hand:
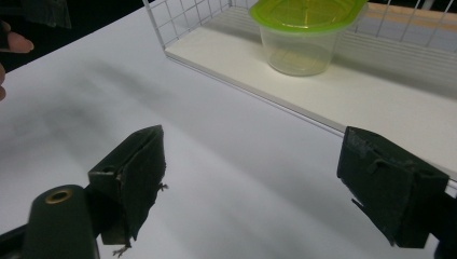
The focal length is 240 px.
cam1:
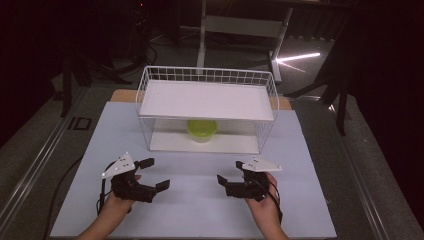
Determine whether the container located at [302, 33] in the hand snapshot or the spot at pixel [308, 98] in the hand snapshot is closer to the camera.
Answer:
The closer one is the container located at [302, 33] in the hand snapshot.
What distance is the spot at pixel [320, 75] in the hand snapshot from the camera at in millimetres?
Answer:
The spot at pixel [320, 75] in the hand snapshot sits about 256 mm away.
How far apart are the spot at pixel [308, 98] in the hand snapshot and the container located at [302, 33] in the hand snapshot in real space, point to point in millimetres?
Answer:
I'd say 63 mm.
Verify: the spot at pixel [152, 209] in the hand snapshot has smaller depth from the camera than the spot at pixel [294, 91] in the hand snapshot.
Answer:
yes
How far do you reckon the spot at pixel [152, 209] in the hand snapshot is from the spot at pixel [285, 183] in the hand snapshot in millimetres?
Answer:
My estimate is 113 mm.
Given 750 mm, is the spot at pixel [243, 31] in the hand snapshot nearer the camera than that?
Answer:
yes
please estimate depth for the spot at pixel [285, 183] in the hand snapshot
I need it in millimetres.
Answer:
Roughly 195 mm from the viewpoint.
